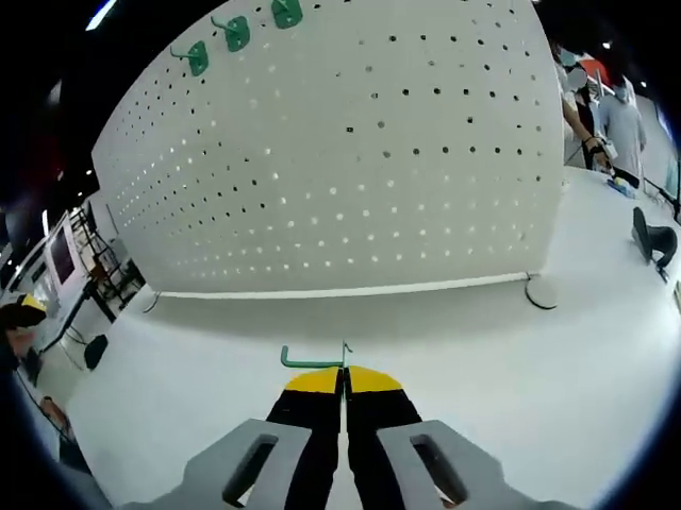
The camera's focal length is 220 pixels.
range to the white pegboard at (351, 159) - 17.8 cm
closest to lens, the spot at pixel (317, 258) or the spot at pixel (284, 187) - the spot at pixel (284, 187)
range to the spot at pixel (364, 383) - 8.8 cm
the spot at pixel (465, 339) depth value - 18.2 cm
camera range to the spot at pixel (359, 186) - 19.2 cm
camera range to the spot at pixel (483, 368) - 15.3 cm
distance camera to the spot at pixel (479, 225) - 19.4 cm
